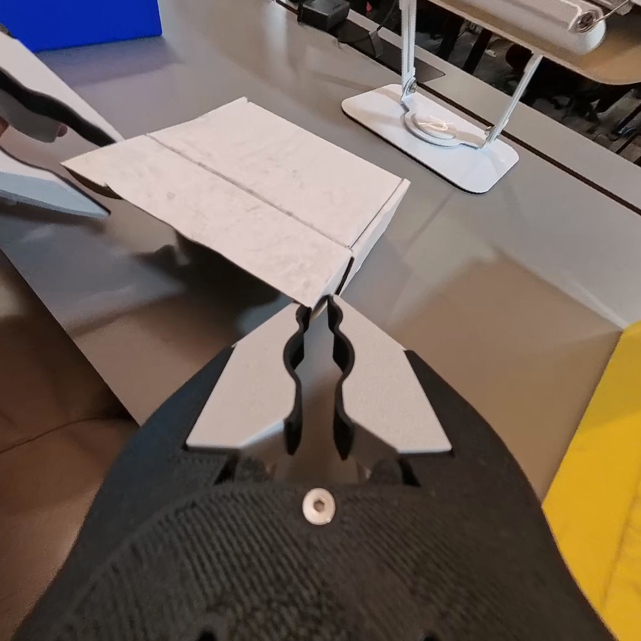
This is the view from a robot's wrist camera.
Measured point to point, the spot at pixel [326, 320] and the blue bin at [79, 20] are 44.3cm apart.
The camera's distance to the blue bin at [79, 20] comes out to 30.0cm.
A straight line from the spot at pixel [56, 299] to the spot at pixel [218, 181] would be 12.6cm long.
Seen from the camera, the spot at pixel [473, 196] lies further off than the spot at pixel [218, 181] by about 15.9cm.
Looking at the spot at pixel [326, 320] and the spot at pixel [457, 97], the one further back is the spot at pixel [457, 97].
Measured from the camera, the closer of the spot at pixel [559, 180] and the spot at pixel [56, 299] is the spot at pixel [56, 299].
